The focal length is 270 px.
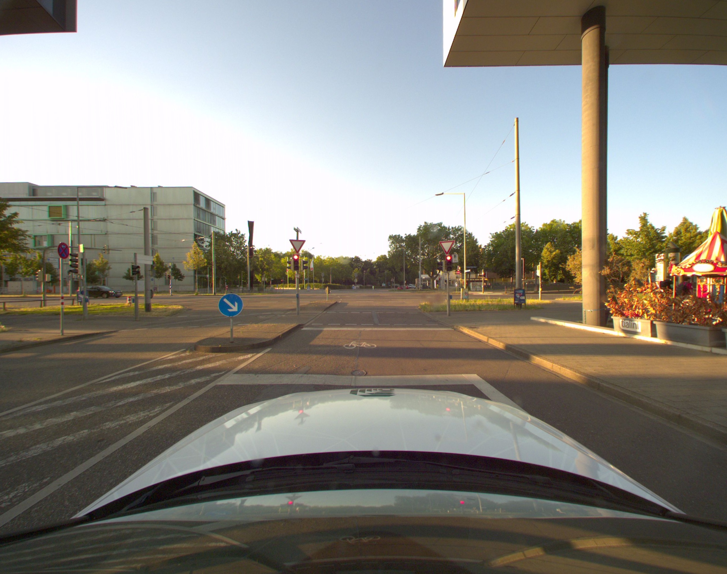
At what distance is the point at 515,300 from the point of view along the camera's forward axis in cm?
1683

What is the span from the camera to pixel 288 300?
26591 mm

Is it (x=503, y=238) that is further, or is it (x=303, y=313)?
(x=503, y=238)

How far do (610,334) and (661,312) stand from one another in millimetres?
1424

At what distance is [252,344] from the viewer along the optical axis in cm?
684

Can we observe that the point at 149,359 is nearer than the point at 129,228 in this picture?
Yes

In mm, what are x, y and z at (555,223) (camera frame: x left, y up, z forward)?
(-46297, 15069, 67488)

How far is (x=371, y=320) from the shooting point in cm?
1258

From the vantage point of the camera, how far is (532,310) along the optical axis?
15684 millimetres

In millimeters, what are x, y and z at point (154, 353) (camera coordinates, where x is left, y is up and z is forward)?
(5144, -1625, 6552)

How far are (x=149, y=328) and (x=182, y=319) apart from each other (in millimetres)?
2553

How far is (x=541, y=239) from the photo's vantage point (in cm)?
6496

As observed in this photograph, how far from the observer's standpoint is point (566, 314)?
43.5ft

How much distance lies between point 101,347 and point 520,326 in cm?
1293

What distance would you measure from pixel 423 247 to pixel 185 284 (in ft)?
201

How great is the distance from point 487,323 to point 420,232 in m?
59.4

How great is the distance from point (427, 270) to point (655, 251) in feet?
152

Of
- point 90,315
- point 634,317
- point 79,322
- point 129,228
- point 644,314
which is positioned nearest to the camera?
point 644,314

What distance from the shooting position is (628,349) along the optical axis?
5.87 meters

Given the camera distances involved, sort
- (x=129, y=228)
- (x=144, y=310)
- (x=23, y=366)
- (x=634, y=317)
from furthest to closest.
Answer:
(x=129, y=228) > (x=144, y=310) > (x=634, y=317) > (x=23, y=366)

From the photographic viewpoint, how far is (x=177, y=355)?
249 inches

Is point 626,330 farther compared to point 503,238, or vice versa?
point 503,238

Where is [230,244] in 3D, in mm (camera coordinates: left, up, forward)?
(35159, 10248, 69007)
